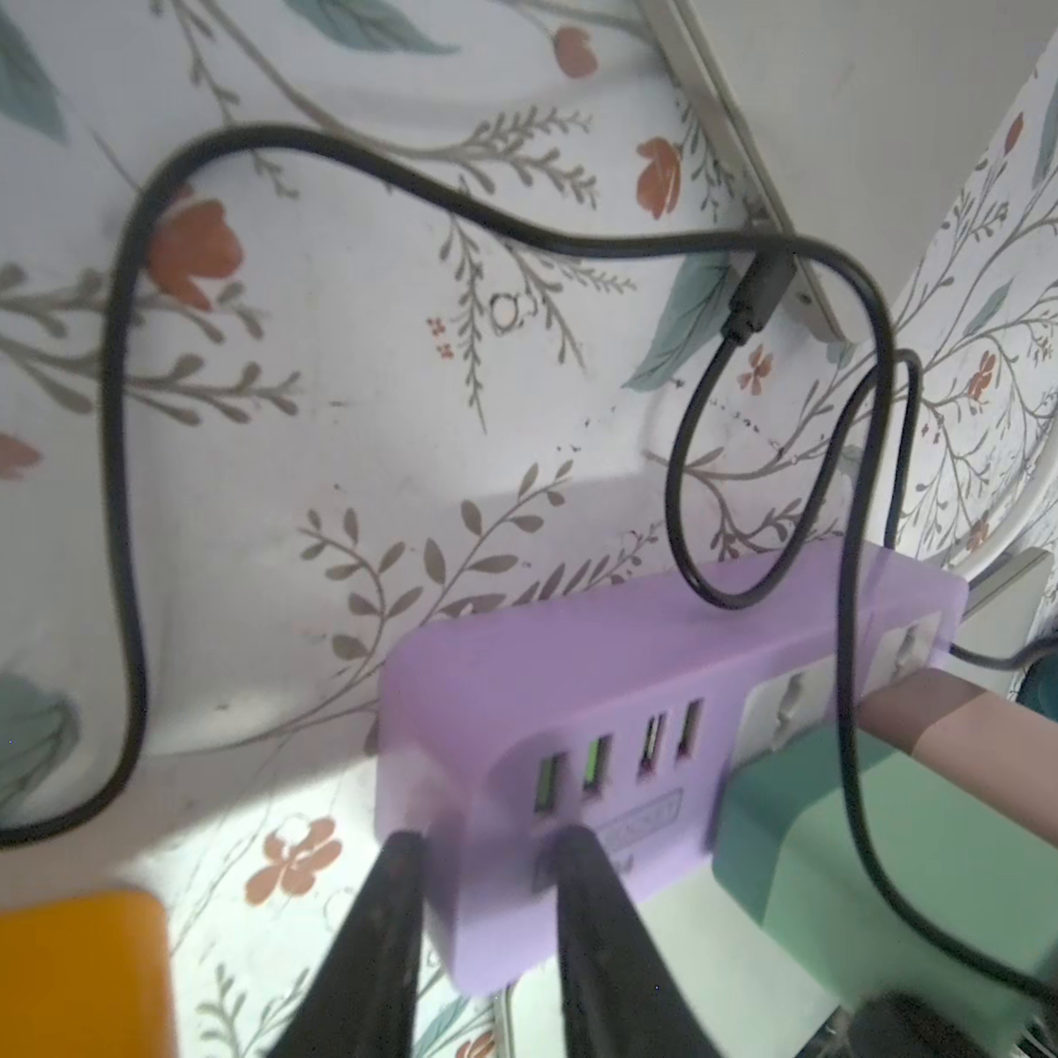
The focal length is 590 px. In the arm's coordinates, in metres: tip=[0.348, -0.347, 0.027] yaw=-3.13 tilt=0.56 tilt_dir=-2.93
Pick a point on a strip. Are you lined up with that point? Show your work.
Strip: at (615, 677)
Going straight down, the gripper lands at: (506, 859)
Gap right in the image: about 0.019 m
Gap up in the image: about 0.027 m
Image right, in the arm's axes = (cos(yaw), sin(yaw)) = (cos(-3.13), sin(-3.13)) = (-1.000, -0.012)
Image up, in the arm's axes = (-sin(yaw), cos(yaw)) = (0.012, -1.000)
Move = gap right * image right + gap up * image up = 0.019 * (-1.000, -0.012) + 0.027 * (0.012, -1.000) = (-0.019, -0.027) m
Goal = tip + move = (0.348, -0.347) + (-0.019, -0.027) = (0.329, -0.374) m
Length of the move = sqrt((-0.019)^2 + (-0.027)^2) = 0.033 m
Lined up (within 0.02 m)? 0.033 >= 0.02, so no
